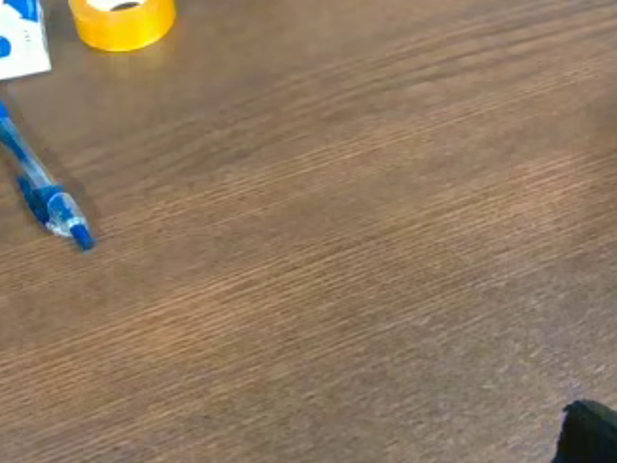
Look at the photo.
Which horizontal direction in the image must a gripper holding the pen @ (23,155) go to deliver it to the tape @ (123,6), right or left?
right
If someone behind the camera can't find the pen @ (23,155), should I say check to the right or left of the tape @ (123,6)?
left
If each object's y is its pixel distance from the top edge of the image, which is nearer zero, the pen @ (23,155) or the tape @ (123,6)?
the tape
